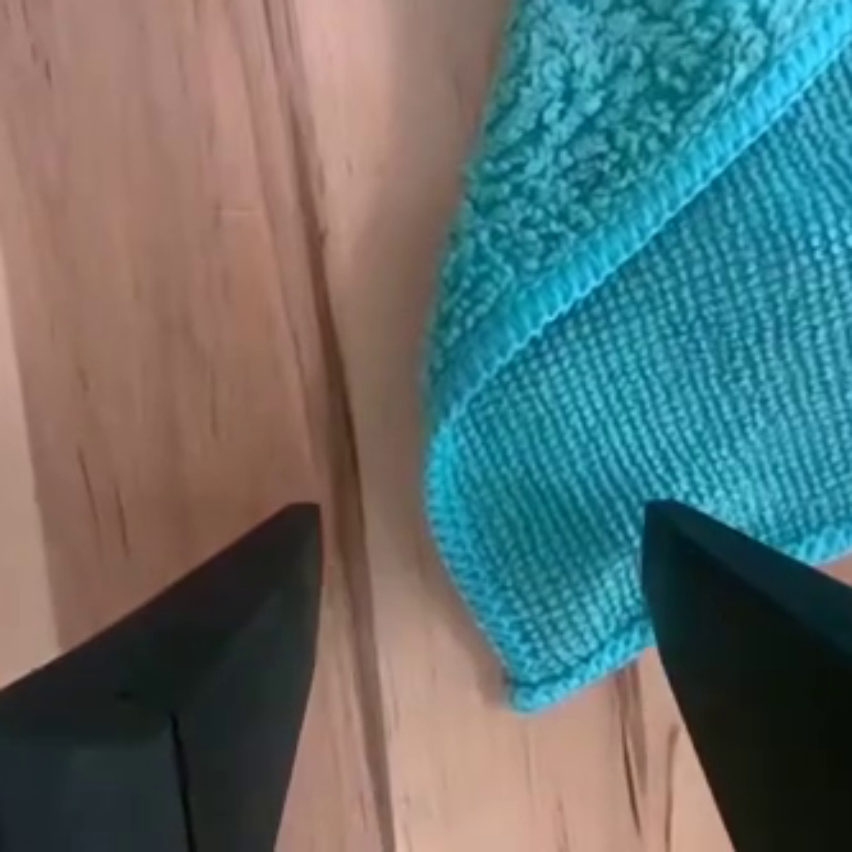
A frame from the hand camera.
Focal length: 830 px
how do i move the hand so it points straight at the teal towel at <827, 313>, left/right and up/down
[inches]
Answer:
right 1.9 inches, up 1.0 inches
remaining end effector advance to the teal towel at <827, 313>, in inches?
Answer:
0.6 inches
